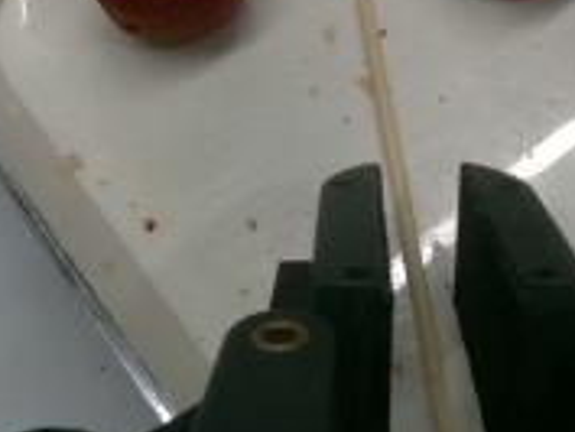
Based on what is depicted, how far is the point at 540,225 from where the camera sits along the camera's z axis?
0.079m

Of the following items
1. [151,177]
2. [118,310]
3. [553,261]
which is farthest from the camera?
[151,177]

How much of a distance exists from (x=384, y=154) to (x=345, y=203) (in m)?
0.037

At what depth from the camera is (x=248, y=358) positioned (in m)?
0.063

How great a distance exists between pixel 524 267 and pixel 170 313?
6.0 centimetres

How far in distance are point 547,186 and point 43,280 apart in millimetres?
85

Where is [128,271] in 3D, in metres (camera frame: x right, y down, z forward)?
(-0.025, 0.009, 0.114)

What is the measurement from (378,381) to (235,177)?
0.187 ft

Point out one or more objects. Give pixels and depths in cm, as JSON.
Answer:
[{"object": "skewer", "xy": [375, 40], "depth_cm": 13.2}]

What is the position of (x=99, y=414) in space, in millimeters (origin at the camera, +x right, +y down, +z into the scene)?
(-28, 30, 109)

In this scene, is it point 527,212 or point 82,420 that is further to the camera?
point 82,420

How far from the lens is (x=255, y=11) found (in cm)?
13.6

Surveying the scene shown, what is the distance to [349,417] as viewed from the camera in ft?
0.241

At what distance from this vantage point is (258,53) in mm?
132

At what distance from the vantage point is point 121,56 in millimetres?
134

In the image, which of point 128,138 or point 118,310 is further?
point 128,138

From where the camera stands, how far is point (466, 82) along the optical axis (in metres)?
0.127

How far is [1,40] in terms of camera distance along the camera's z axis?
137 mm
